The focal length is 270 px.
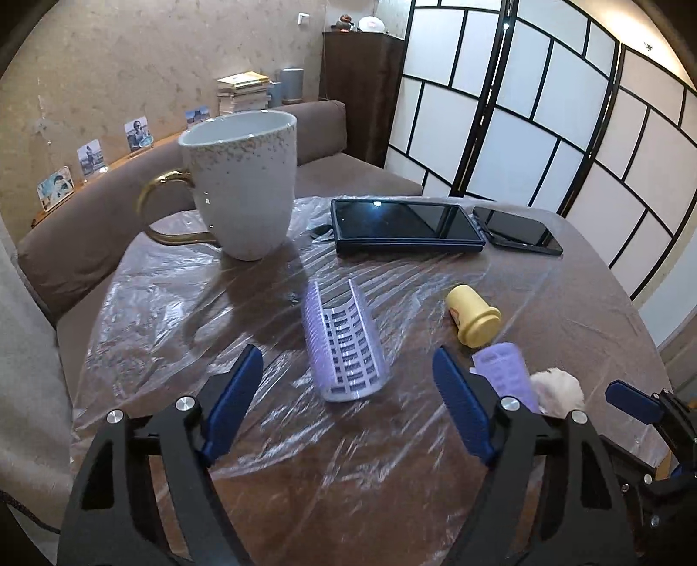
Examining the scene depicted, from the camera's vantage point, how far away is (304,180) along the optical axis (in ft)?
4.170

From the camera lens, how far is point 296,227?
0.836 feet

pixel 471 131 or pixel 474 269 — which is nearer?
pixel 474 269

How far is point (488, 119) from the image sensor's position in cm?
98.8

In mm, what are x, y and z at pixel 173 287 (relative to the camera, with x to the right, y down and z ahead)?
(-147, 3, 195)

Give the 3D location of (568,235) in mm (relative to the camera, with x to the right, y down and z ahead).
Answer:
(376, -82, 330)

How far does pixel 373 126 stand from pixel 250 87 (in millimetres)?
820

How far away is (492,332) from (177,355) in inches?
8.86

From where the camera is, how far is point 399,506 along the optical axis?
108 millimetres

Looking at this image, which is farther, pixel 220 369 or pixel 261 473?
pixel 220 369

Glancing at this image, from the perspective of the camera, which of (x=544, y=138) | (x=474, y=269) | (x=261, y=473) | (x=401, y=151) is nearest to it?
(x=261, y=473)

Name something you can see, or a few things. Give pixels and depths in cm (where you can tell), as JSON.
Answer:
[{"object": "mug", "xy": [244, 183], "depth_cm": 15.8}, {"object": "lavender hair-roller shell", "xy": [344, 344]}]

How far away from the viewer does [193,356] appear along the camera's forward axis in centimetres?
15.8

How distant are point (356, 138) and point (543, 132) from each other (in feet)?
3.865

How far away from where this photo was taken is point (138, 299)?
0.595 feet

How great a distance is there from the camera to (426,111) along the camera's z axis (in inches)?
50.63

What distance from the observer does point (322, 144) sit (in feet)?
4.682

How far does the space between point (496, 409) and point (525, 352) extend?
0.154 meters
